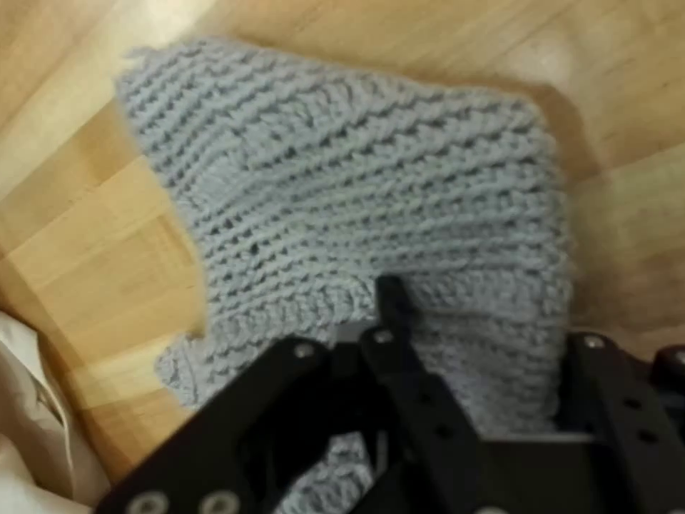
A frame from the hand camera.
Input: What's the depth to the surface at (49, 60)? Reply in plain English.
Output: The surface at (49, 60) has a depth from the camera of 0.243 m.
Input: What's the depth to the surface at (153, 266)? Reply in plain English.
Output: The surface at (153, 266) has a depth from the camera of 0.260 m.
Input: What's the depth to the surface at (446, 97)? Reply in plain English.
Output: The surface at (446, 97) has a depth from the camera of 0.136 m.
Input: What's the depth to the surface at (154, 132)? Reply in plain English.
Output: The surface at (154, 132) has a depth from the camera of 0.191 m.
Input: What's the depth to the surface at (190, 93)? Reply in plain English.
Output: The surface at (190, 93) has a depth from the camera of 0.175 m.
